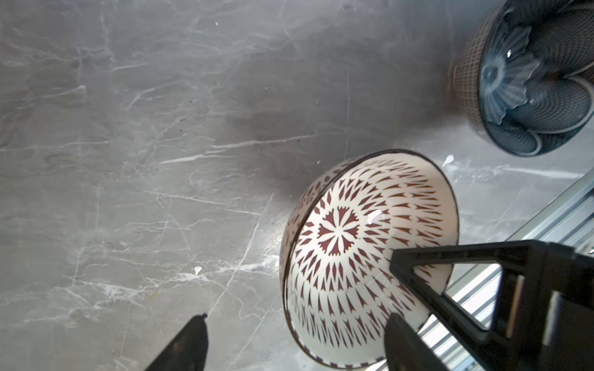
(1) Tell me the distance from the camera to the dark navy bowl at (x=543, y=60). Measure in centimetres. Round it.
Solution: 21
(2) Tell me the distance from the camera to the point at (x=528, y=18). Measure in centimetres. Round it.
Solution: 19
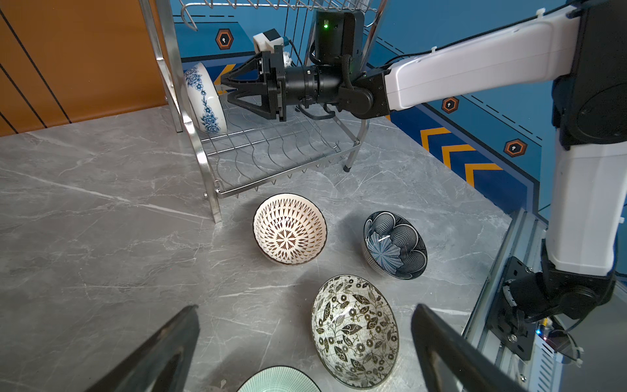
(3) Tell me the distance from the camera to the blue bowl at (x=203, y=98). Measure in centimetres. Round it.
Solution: 36
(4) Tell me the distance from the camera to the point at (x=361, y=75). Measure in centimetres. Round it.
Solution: 35
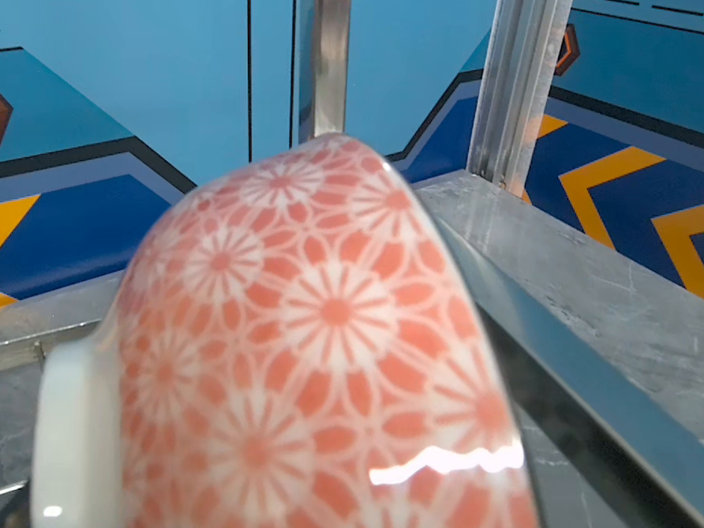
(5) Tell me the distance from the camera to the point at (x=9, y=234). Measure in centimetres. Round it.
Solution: 32
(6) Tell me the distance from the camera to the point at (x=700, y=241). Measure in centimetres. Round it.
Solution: 47
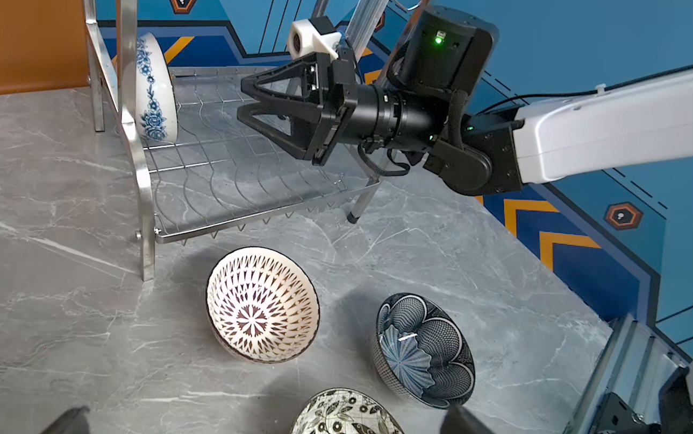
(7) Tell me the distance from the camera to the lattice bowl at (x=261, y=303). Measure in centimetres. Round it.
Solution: 38
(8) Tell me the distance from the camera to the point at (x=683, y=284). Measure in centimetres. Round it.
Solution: 68
